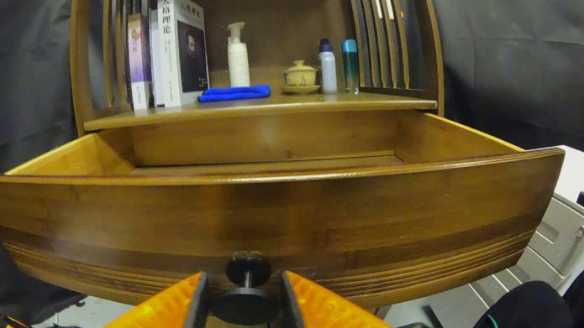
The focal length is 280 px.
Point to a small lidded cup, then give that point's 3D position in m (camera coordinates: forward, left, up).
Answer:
[300, 75], at (0.549, -0.023, 0.210)

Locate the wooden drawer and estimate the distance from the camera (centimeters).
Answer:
(269, 216), 13.7 centimeters

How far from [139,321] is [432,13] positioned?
1.588ft

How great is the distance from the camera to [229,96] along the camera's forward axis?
52.3 centimetres

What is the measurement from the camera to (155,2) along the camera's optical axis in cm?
54.7

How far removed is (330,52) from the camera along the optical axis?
0.549m

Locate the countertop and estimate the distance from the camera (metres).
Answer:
(386, 101), 0.364 metres

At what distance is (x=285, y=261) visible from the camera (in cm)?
15.0

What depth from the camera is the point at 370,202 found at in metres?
0.139

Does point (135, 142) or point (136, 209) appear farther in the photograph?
point (135, 142)

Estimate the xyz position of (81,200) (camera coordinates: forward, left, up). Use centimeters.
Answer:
(12.5, 12.1, -2.5)

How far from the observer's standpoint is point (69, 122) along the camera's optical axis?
747mm

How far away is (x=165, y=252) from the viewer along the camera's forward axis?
0.143 m

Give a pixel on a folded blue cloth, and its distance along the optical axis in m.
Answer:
[235, 93], 0.530 m

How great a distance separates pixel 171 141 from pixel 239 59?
25.4 centimetres

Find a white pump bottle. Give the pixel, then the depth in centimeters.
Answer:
(238,57), 53.8 centimeters

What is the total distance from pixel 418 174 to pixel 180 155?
1.357ft

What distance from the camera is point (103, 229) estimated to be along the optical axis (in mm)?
134

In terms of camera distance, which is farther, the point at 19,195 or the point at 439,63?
the point at 439,63

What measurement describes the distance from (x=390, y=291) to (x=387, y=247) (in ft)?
0.165

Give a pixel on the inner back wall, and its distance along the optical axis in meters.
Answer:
[260,141], 0.461 meters

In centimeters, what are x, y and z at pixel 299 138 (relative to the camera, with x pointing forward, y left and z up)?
(46.6, -1.4, 4.9)

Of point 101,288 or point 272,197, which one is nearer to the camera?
point 272,197
